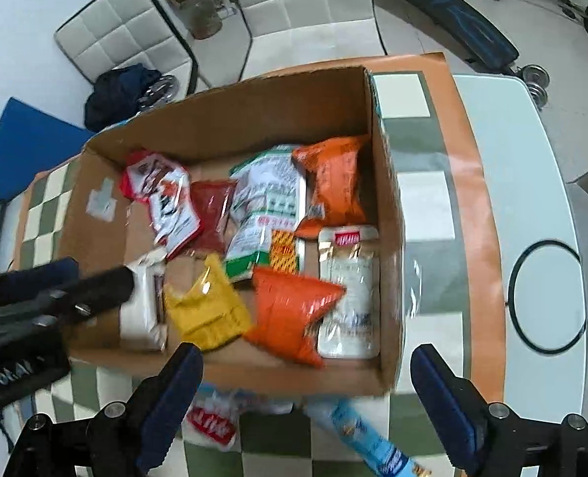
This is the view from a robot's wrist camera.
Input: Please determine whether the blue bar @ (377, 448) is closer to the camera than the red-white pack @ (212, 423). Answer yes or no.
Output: Yes.
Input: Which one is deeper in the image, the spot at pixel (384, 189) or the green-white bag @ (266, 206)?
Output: The green-white bag @ (266, 206).
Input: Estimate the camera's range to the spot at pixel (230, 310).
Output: About 10.6 inches.
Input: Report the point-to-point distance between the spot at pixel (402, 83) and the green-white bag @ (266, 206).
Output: About 8.9 inches.
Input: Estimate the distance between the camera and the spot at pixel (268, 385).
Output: About 7.3 inches.
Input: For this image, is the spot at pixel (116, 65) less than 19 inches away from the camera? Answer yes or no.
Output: No.
